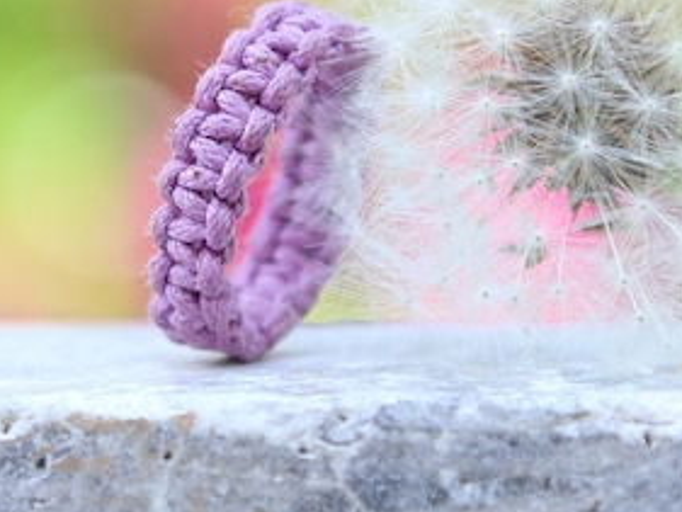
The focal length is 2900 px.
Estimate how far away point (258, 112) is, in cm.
17.8
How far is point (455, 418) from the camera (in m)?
0.16
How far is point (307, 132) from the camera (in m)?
0.20
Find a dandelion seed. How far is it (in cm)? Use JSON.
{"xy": [627, 76], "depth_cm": 17.9}
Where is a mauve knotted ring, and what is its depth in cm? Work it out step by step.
Location: (224, 163)
Edge pixels: (209, 348), (309, 8)
Apparent size = √((309 − 209)² + (348 − 8)²) = 354 px
Physical size ≈ 2.2 cm
Distance = focal length × physical size / apparent size = 2900 × 2.2 / 354 = 18.0 cm
